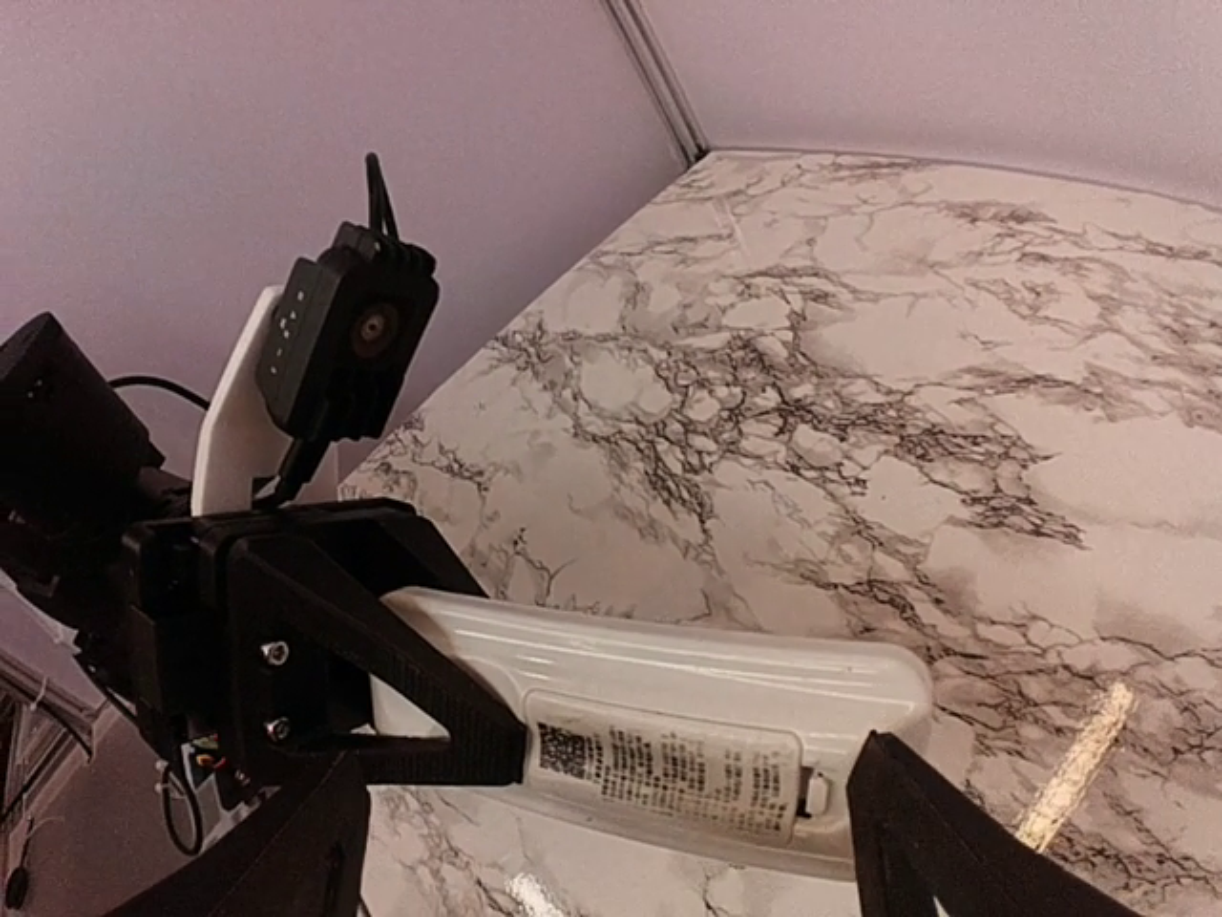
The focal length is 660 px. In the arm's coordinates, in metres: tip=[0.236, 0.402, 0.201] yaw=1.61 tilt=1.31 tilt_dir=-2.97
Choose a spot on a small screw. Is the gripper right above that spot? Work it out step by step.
Small screw: pixel (273, 650)
Spot straight below the gripper: (672, 819)
Gap right in the image ≈ -0.081 m
Gap up in the image ≈ 0.036 m
Image right, in the arm's axes = (cos(yaw), sin(yaw)) = (cos(1.61), sin(1.61)) = (-0.039, 0.999)
Image up, in the arm's axes = (-sin(yaw), cos(yaw)) = (-0.999, -0.039)
Move = gap right × image right + gap up × image up = -0.081 × (-0.039, 0.999) + 0.036 × (-0.999, -0.039) = (-0.033, -0.082) m
New position = tip + move = (0.236, 0.402) + (-0.033, -0.082) = (0.203, 0.320) m
Distance to move = √((-0.033)² + (-0.082)²) = 0.088 m
Lined up (within 0.02 m)? 0.088 ≥ 0.02, so no
